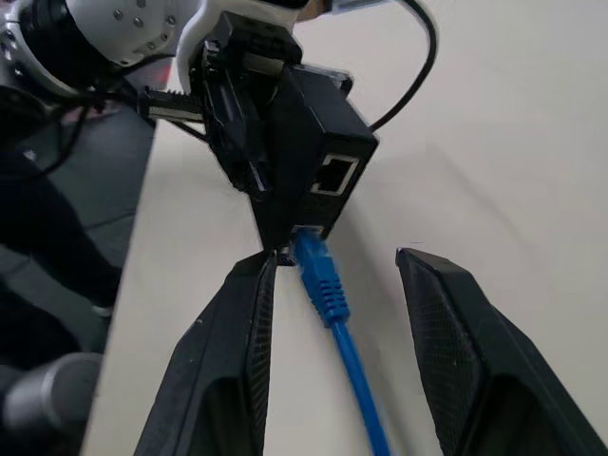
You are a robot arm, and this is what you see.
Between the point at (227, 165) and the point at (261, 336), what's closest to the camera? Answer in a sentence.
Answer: The point at (261, 336) is closer.
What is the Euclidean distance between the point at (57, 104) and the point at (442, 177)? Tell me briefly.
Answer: About 27.5 centimeters.
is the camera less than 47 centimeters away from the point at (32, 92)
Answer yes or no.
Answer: yes
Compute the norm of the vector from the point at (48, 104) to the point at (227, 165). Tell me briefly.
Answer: Roughly 18.2 centimeters in a straight line.
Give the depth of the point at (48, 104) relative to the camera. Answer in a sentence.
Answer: It's 24.8 centimeters away.
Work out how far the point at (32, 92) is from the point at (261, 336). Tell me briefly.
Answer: Best guess: 25.6 centimeters.
